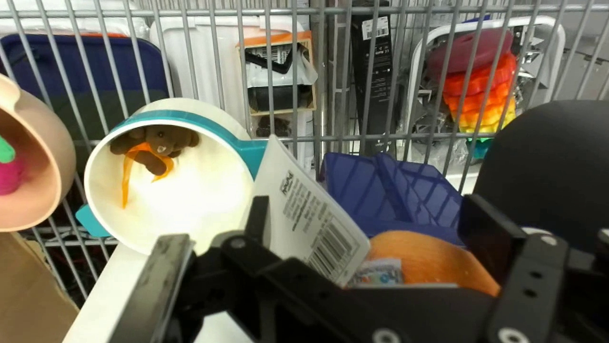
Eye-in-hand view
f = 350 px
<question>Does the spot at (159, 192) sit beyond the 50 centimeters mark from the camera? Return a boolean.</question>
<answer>false</answer>
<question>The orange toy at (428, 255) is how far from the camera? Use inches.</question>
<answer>5.9 inches</answer>
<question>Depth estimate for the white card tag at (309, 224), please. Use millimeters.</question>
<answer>163 millimeters</answer>
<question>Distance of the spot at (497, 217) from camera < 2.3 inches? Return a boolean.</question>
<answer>false</answer>
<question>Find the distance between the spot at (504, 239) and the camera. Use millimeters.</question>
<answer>120 millimeters</answer>
